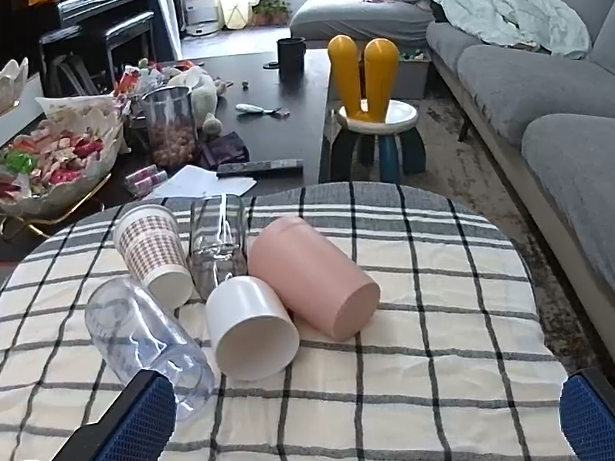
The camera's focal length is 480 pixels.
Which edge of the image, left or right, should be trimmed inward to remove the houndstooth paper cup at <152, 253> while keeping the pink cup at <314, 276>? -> left
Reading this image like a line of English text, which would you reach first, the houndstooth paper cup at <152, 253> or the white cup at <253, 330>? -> the houndstooth paper cup
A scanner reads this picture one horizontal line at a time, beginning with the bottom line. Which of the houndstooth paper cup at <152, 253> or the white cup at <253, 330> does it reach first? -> the white cup
